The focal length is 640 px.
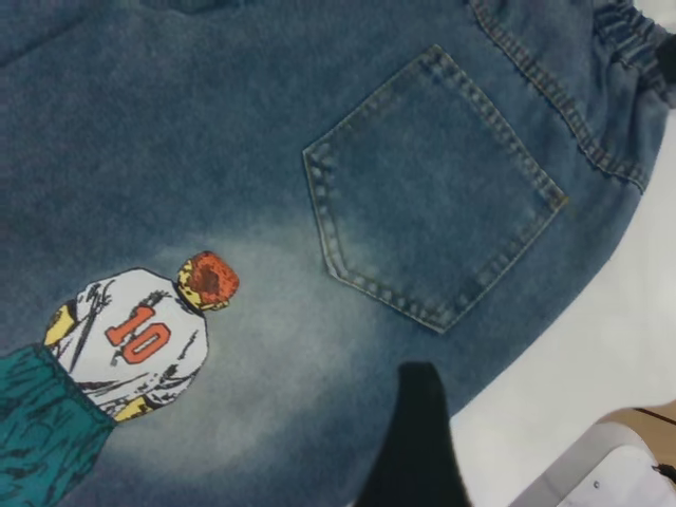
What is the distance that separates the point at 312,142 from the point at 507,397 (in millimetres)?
152

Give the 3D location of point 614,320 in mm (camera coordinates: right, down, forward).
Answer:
(140, 31, 338)

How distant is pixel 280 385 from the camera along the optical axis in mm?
274

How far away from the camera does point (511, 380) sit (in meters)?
0.31

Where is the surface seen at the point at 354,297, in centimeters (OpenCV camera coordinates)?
(0.4, 1.7, 29.5)

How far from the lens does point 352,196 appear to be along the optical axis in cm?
30.4

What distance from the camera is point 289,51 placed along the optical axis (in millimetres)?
298

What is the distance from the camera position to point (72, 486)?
24.3 centimetres

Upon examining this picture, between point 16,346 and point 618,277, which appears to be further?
point 618,277

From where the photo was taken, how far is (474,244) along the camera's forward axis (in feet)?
1.07

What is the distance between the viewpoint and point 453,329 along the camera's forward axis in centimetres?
31.2

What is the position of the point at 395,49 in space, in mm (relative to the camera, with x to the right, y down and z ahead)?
(25, -106, 325)

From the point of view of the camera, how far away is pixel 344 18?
1.026ft

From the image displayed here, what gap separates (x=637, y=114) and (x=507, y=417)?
0.19 metres

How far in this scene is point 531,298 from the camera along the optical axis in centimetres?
32.9

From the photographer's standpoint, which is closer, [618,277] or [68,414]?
[68,414]

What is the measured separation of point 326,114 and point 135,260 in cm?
11.0

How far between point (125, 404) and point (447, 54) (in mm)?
230

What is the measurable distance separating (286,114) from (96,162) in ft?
0.28

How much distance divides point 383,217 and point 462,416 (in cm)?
10.0
